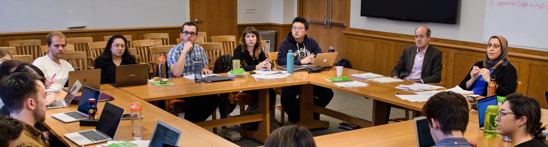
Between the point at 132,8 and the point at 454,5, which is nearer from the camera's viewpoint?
the point at 454,5

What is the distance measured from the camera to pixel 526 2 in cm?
605

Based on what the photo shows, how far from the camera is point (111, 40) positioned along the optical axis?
16.7ft

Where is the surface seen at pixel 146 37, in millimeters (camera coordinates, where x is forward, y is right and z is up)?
(8514, -1958, 559)

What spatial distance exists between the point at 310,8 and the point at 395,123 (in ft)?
20.5

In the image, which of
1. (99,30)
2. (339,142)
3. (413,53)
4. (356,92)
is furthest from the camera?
(99,30)

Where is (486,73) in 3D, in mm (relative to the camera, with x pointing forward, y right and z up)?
(4382, 1701, 0)

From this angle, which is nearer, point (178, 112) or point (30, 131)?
point (30, 131)

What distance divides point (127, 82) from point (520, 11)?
4319 millimetres

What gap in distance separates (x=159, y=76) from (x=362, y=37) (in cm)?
375

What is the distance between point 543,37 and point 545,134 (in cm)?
300

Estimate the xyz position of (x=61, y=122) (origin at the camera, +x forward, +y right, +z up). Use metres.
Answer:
(3.55, -1.35, -0.31)

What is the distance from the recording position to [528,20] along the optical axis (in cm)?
606

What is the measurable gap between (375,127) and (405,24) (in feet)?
14.0

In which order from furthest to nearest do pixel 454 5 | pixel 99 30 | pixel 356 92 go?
1. pixel 99 30
2. pixel 454 5
3. pixel 356 92

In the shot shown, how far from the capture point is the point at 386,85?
490cm

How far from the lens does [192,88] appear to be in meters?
4.65

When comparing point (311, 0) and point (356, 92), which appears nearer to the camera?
point (356, 92)

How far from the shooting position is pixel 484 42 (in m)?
6.51

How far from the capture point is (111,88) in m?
4.66

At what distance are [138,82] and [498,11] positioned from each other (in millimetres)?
4162

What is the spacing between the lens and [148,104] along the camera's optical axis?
4.03 meters

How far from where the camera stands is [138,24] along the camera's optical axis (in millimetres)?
8951
